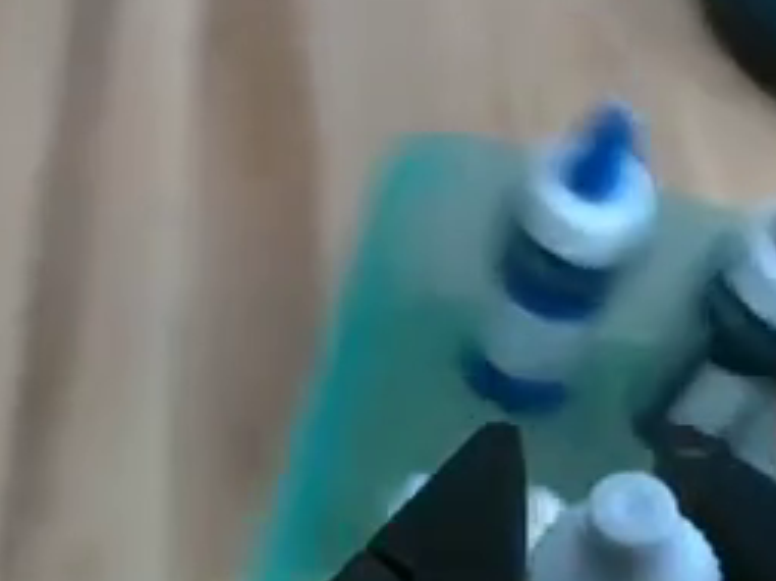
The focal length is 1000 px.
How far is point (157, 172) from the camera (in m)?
0.325
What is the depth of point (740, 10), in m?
0.381
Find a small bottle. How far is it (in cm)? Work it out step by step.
Position in the image: (585, 203)
Edges: (509, 230), (612, 283)
Apparent size = sqrt((612 - 509)^2 + (283 - 230)^2) = 116 px
Real size ≈ 2.8 cm
Distance from the camera = focal length * real size / apparent size = 1000 * 2.8 / 116 = 24.1 cm
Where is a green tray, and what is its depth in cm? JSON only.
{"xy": [395, 411], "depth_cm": 29.9}
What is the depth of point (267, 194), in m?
0.329
